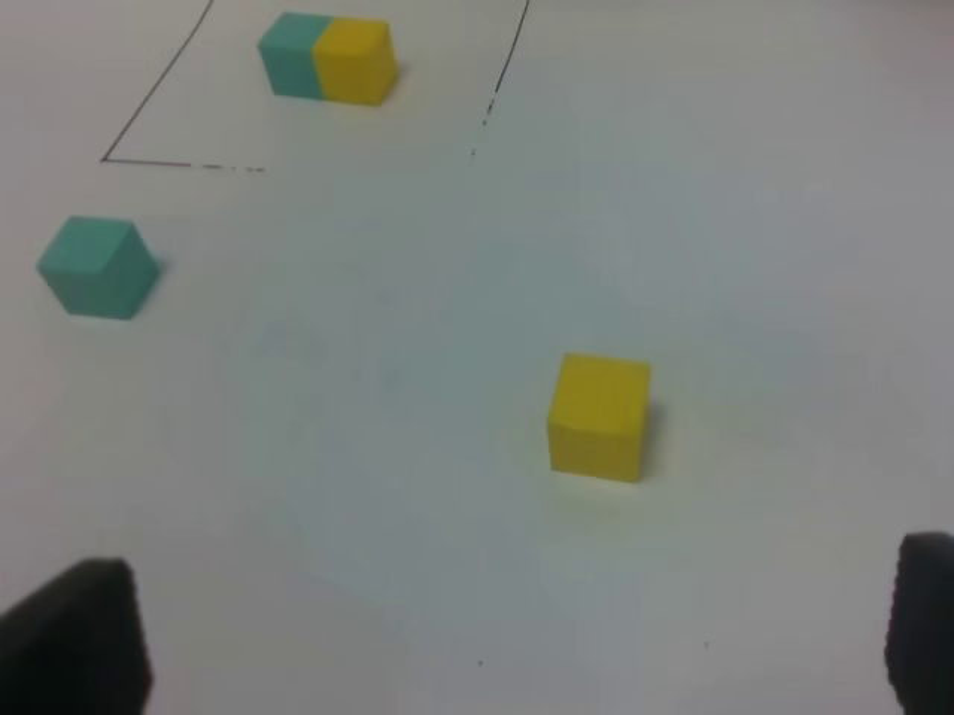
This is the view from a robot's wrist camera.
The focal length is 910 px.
(1) width of the loose yellow cube at pixel 598,416?
Solution: 41 millimetres.
(2) Which is nearer in depth, the loose yellow cube at pixel 598,416 or the loose teal cube at pixel 97,267?
Solution: The loose yellow cube.
